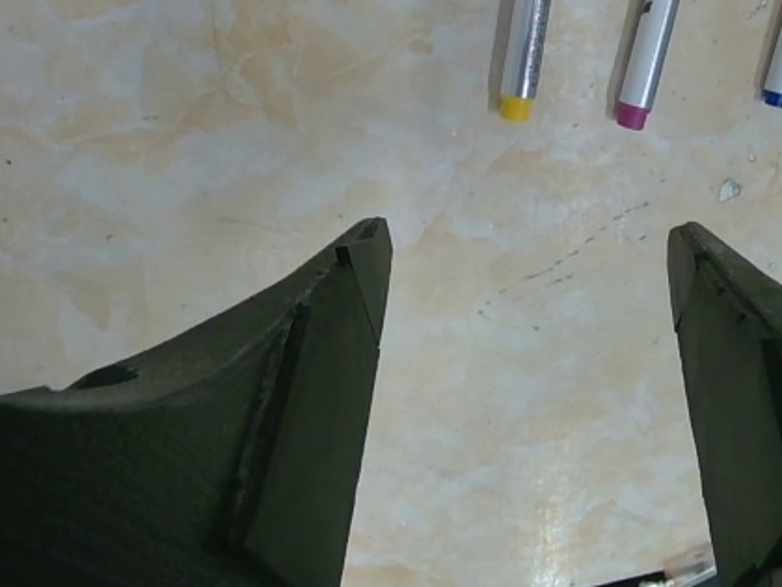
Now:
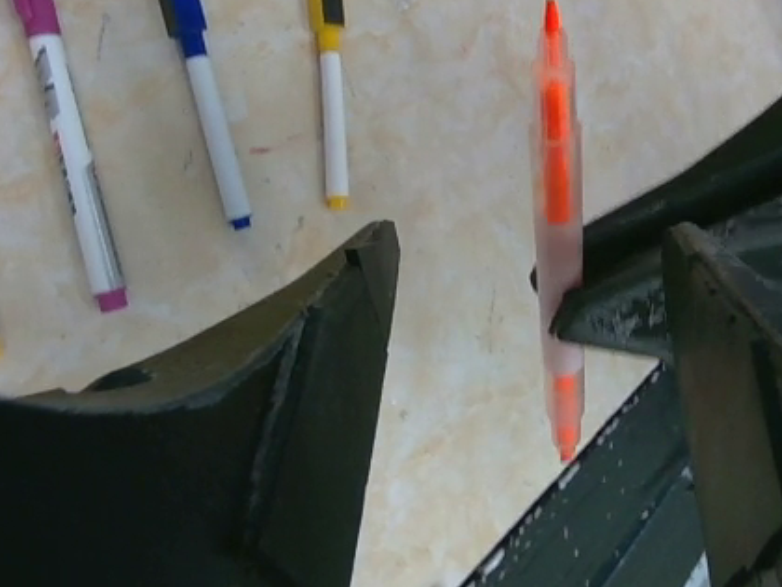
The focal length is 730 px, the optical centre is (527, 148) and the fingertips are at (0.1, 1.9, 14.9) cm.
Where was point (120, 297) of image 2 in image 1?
[641, 117]
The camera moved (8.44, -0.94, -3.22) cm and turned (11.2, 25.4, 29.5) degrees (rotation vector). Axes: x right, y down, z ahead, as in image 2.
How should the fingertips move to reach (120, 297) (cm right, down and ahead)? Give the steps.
Same point in image 1: (641, 117)
Lens distortion: small
Without the rotation = (641, 117) rotated by (-11.2, -25.4, -29.5) degrees = (330, 289)
Parallax in x = 330 − 120 = 210 px
Pixels from centre = 330 − 527 = -197 px
Depth = (focal length × move right − pixels from centre × move ahead) ÷ parallax = (730 × 8.44 − (-197) × (-3.22)) ÷ 210 = (6161.2 − 634.34) ÷ 210 = 5526.86 ÷ 210 = 26.3 cm
Right of the camera = (x − centre x) × depth ÷ focal length = (120 − 527) × 26.3 ÷ 730 = -14.7 cm
Down from the camera = (y − centre y) × depth ÷ focal length = (297 − 148) × 26.3 ÷ 730 = 5.4 cm
From the fingertips = (right, down, depth) − fingertips = (-14.7, 5.4, 26.3) − (0.1, 1.9, 14.9) = (-14.8, 3.5, 11.4) cm
Between the fingers? no
